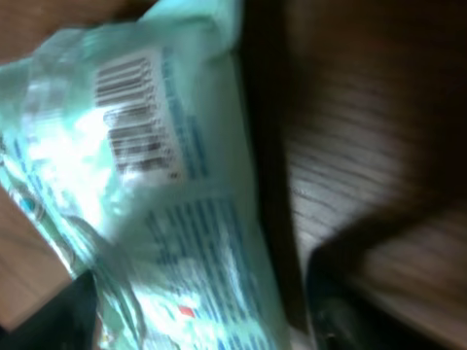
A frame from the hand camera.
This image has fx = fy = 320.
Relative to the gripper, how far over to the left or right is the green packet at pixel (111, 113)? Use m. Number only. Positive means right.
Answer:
-0.016
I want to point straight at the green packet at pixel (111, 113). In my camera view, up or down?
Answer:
up
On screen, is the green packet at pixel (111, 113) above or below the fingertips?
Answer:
above
